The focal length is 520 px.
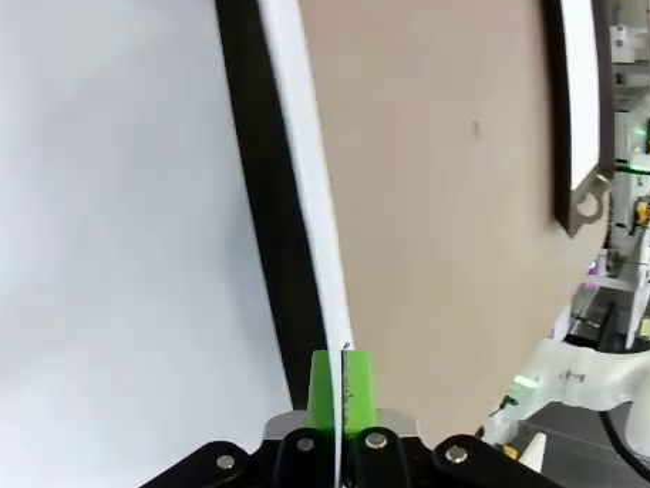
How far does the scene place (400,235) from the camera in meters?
0.370

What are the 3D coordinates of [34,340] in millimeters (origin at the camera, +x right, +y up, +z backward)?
(-116, -40, -182)

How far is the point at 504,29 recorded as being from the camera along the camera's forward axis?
45.8 cm

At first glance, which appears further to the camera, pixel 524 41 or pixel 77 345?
pixel 524 41

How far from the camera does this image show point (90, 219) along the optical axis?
19.4cm

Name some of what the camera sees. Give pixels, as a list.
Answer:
- held sheet [288,87]

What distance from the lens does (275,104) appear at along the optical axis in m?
0.247

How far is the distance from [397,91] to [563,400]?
823mm

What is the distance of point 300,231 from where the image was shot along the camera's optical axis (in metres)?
0.273

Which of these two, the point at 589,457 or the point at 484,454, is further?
the point at 589,457

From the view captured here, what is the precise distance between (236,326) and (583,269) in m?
0.774

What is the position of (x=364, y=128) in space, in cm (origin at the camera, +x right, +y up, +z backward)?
(2.6, 7.3, -32.3)

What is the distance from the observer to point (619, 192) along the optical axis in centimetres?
225.4

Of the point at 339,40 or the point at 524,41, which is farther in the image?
the point at 524,41

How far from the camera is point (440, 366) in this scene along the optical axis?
45.8 cm

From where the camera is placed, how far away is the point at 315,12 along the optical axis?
27.4 centimetres

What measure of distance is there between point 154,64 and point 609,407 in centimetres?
99.0

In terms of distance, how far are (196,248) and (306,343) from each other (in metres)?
0.095
